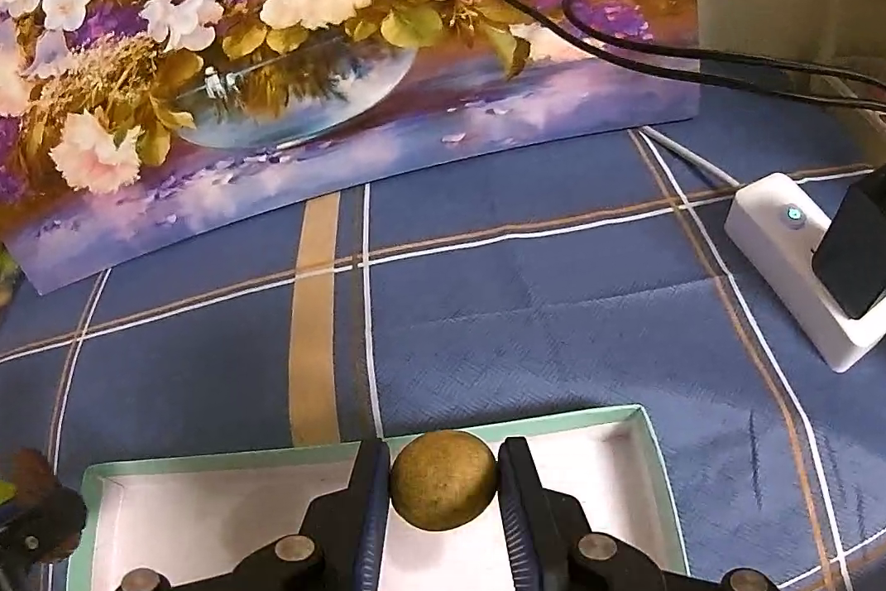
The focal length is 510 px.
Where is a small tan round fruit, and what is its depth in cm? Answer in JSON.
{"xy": [442, 476], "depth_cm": 10.6}
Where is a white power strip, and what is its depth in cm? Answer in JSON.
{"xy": [778, 226], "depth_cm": 22.7}
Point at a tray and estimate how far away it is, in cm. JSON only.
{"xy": [189, 517], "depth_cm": 23.0}
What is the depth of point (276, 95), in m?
0.291
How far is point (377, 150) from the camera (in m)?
0.326
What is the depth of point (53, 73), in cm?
24.7
